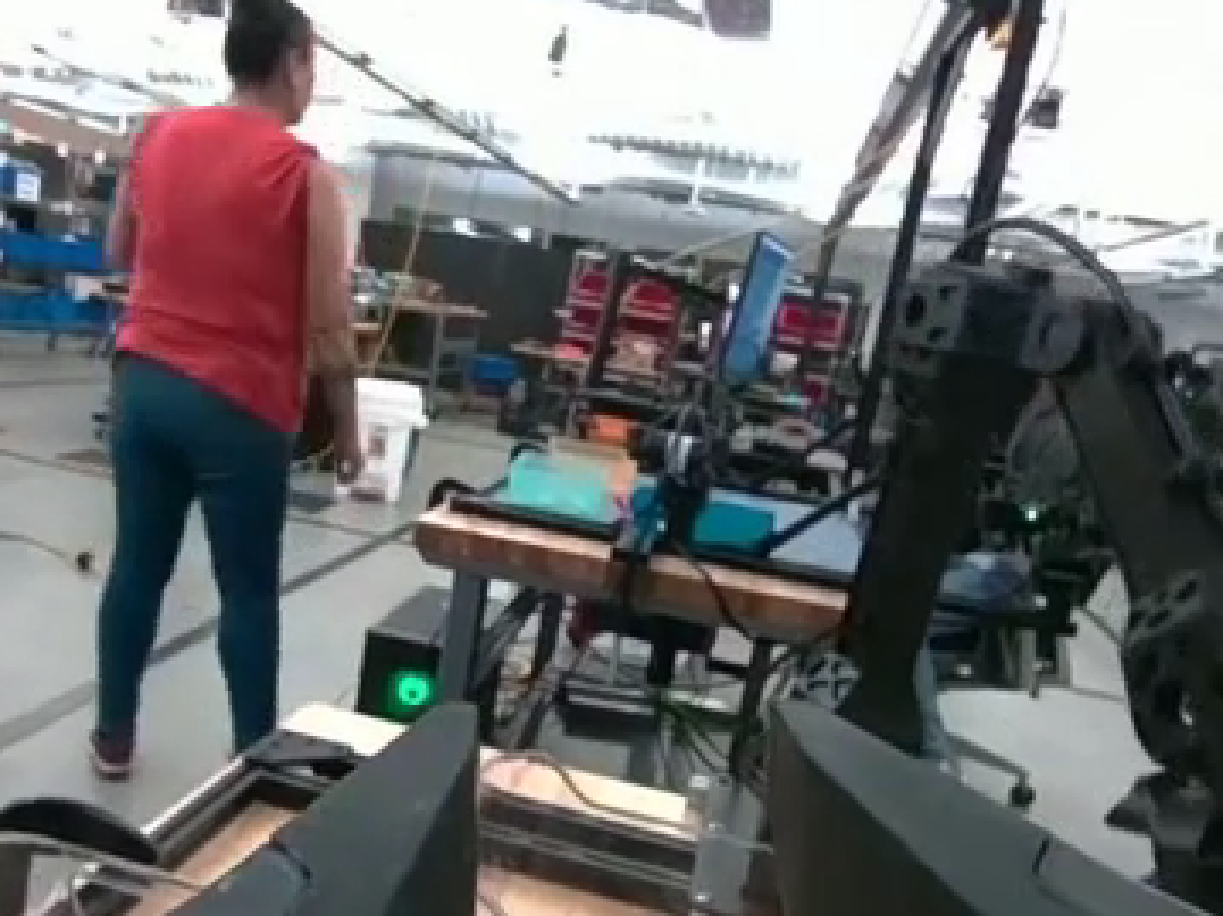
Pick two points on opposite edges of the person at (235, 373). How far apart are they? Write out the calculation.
Real size ≈ 47.3 cm
Endpoints: (114, 368), (348, 378)
Apparent size = √((348 − 114)² + (378 − 368)²) = 234 px
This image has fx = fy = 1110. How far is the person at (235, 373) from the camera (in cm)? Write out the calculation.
Depth = focal length × real size ÷ apparent size = 1110 × 47.3 ÷ 234 = 224.4 cm
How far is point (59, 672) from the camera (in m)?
3.11
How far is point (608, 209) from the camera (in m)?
5.44
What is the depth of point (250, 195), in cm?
212.7
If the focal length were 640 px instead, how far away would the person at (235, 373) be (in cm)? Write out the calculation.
Depth = focal length × real size ÷ apparent size = 640 × 47.3 ÷ 234 = 129.4 cm
